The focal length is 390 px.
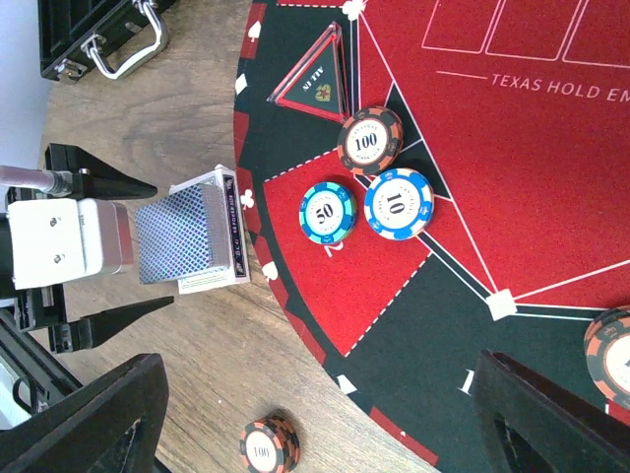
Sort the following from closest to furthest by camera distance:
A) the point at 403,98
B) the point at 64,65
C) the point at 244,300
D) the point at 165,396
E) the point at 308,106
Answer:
the point at 165,396 → the point at 403,98 → the point at 308,106 → the point at 244,300 → the point at 64,65

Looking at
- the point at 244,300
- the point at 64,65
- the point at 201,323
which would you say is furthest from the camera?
the point at 64,65

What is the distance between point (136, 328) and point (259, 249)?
0.182 meters

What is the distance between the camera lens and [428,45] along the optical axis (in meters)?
0.223

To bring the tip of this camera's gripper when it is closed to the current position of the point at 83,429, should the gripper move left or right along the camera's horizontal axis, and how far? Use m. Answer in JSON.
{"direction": "left", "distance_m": 0.040}

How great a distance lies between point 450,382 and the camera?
210mm

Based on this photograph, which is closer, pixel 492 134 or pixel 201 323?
pixel 492 134

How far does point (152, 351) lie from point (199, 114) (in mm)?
225

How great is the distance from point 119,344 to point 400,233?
328mm

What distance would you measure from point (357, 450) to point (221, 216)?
18.4 centimetres

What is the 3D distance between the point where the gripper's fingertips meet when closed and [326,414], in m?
0.182

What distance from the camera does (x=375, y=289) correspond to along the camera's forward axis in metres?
0.237

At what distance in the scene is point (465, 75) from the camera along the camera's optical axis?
0.211m

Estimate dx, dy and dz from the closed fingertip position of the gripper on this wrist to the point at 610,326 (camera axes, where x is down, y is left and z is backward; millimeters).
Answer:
(4, -125, -66)

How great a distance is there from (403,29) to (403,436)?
9.58 inches

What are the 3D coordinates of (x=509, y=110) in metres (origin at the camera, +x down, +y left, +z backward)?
(-0.065, -0.102, -0.198)

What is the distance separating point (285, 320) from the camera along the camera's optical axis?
277 millimetres

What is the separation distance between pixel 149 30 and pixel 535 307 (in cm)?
41.8

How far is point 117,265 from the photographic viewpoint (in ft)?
0.692

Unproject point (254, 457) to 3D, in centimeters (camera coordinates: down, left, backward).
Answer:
(15.5, 4.1, -26.8)

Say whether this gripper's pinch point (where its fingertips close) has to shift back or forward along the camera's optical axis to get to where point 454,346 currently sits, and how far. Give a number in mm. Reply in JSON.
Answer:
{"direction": "forward", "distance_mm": 114}

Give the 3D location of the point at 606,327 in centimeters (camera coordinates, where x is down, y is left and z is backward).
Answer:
(3.9, -12.5, -16.2)

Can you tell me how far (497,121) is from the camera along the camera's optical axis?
7.92 inches

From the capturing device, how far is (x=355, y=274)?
0.802ft

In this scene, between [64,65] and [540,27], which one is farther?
[64,65]

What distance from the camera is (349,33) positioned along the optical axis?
9.95 inches
